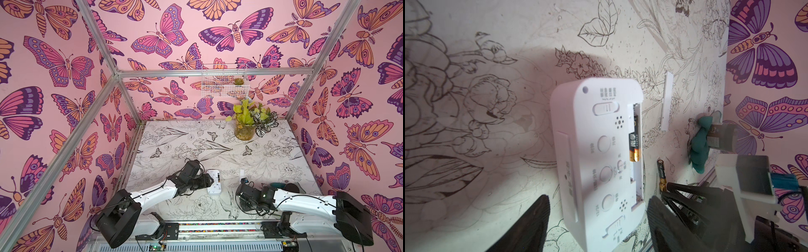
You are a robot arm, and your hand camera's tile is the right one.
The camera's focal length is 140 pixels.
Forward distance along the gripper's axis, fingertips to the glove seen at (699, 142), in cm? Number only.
22.0
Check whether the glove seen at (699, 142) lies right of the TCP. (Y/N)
Y.
